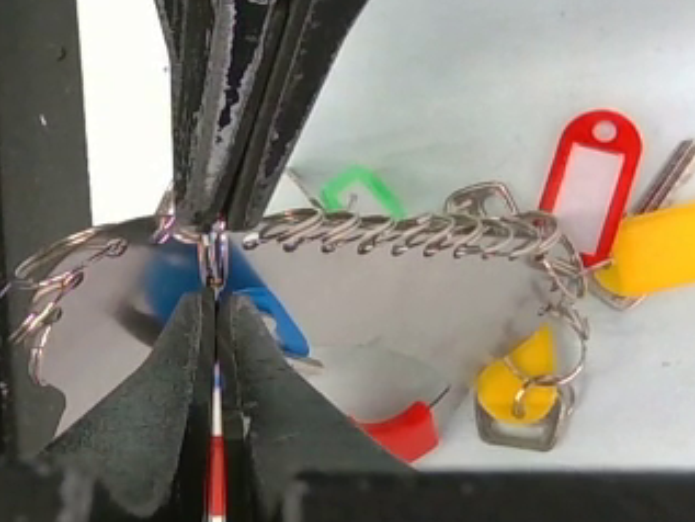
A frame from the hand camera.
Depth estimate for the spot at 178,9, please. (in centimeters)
13.5 cm
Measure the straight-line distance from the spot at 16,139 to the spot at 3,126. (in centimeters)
0.7 cm
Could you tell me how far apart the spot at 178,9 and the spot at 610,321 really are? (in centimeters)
17.1 cm
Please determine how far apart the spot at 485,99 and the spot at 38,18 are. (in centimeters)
14.5 cm
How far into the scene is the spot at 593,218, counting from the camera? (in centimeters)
26.0 cm
